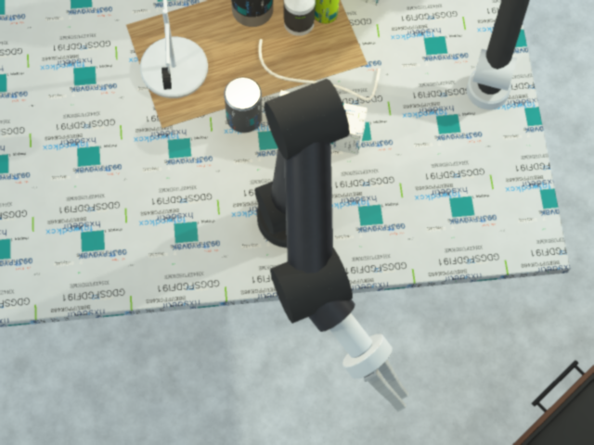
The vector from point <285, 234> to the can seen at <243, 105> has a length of 27 cm.
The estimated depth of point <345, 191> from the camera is 254 cm.
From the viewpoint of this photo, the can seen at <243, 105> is 249 cm away.
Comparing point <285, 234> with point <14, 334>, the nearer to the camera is point <285, 234>.
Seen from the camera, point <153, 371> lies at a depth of 319 cm.
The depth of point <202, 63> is 263 cm.
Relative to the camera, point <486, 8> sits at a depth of 270 cm.
